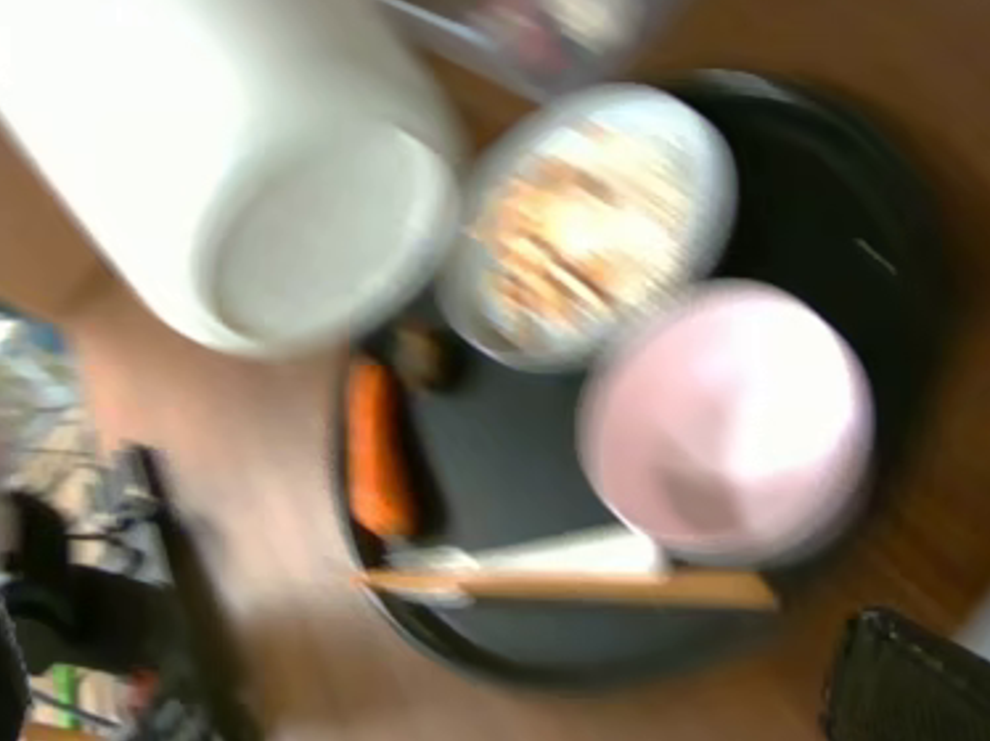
Where is the round tray near column 837, row 228 vertically in the frame compared to the carrot near column 385, row 514, up or down?
1. up 2. down
Answer:
1. up
To reach the carrot near column 385, row 514, which way would the round tray near column 837, row 228 need to slide across the image, right or left?
1. right 2. left
Answer:
2. left
Can you tell me whether moving the gripper 81 centimetres forward would bring its fingertips beyond the round tray near column 837, row 228?
1. No 2. Yes
Answer:
2. Yes
Is a 50 centimetres forward movement of the gripper going to overshoot the carrot near column 385, row 514 with the fingertips?
1. Yes 2. No
Answer:
1. Yes
